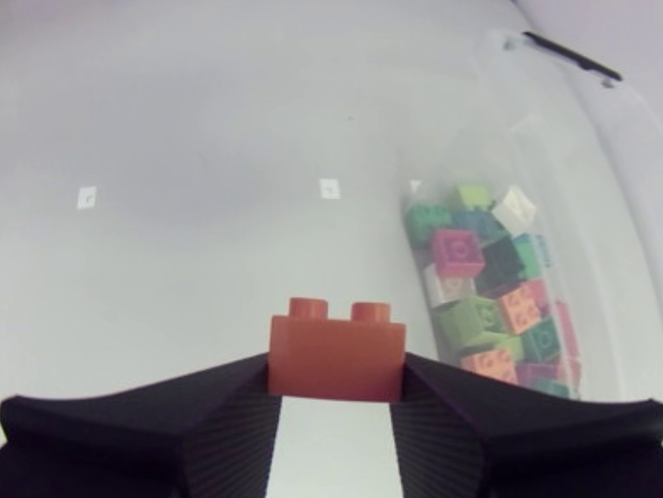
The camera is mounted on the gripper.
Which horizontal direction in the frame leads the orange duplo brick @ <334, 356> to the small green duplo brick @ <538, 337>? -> right
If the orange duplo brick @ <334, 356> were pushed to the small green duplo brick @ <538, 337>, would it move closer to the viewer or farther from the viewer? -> farther
